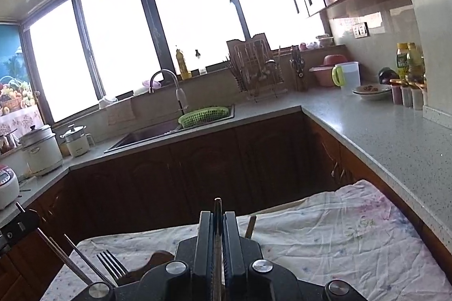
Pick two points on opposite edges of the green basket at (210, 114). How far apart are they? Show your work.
Real size ≈ 27.7 cm
Opposite edges: (179, 123), (229, 109)
Size in the image = sqrt((229 - 179)^2 + (123 - 109)^2) = 52 px
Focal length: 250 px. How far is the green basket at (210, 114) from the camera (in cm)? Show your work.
Distance = focal length * real size / size in the image = 250 * 27.7 / 52 = 133.2 cm
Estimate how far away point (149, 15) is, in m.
1.624
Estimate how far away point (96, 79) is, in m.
1.801
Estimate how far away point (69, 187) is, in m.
1.260
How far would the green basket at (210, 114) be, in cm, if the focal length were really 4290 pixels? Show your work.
Distance = focal length * real size / size in the image = 4290 * 27.7 / 52 = 2285.2 cm
